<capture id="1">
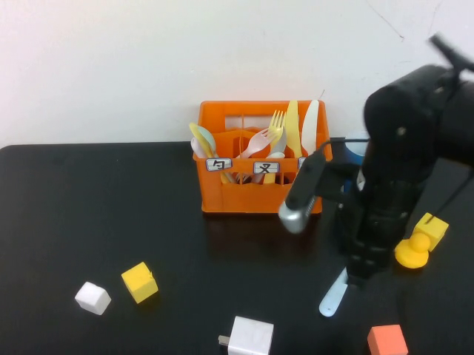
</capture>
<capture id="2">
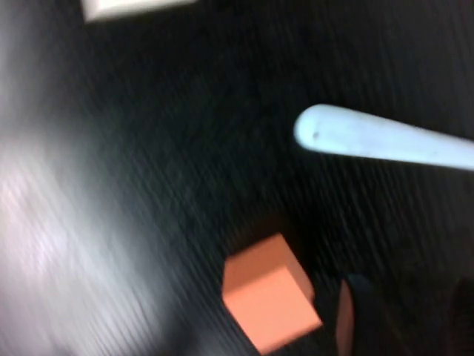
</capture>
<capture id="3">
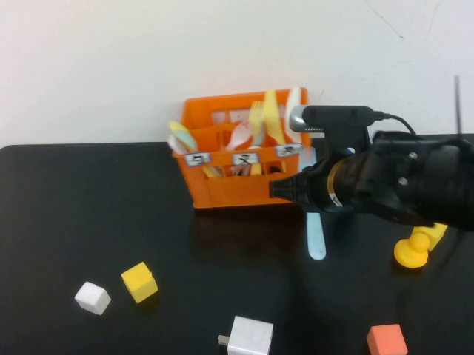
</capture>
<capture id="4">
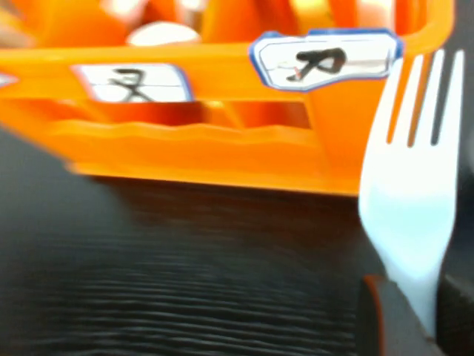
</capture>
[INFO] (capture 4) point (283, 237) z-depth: 272 mm.
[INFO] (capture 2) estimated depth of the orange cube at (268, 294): 226 mm.
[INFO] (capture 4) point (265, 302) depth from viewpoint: 262 mm.
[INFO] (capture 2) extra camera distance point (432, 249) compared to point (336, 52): 40 mm.
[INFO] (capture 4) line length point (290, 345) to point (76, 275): 138 mm.
